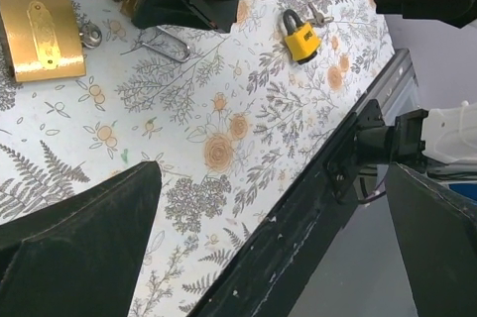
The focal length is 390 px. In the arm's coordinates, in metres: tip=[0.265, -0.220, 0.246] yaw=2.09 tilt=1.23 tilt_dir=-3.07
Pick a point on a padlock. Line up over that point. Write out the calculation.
Padlock: pixel (41, 38)
Where the gripper would land: (46, 174)
Gap right in the image ≈ -0.019 m
Gap up in the image ≈ 0.097 m
Image right, in the arm's axes = (cos(yaw), sin(yaw)) = (cos(2.09), sin(2.09)) = (-0.496, 0.868)
Image up, in the arm's axes = (-sin(yaw), cos(yaw)) = (-0.868, -0.496)
Move = gap right × image right + gap up × image up = -0.019 × (-0.496, 0.868) + 0.097 × (-0.868, -0.496) = (-0.075, -0.065) m
New position = tip + move = (0.265, -0.220) + (-0.075, -0.065) = (0.190, -0.285) m
Length of the move = √((-0.075)² + (-0.065)²) = 0.099 m
Lined up already (within 0.02 m)? 0.099 ≥ 0.02, so no
